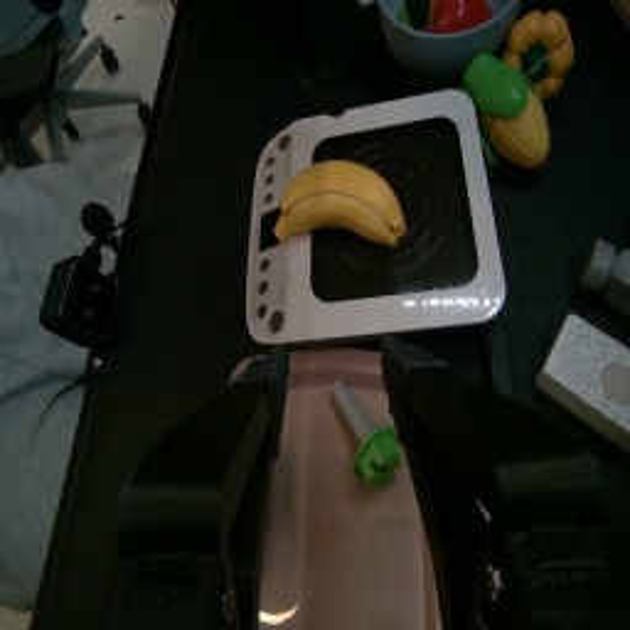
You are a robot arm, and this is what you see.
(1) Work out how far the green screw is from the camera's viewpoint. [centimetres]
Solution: 23 cm
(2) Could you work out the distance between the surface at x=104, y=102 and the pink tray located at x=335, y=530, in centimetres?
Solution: 171 cm
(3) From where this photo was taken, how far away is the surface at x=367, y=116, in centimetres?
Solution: 33 cm
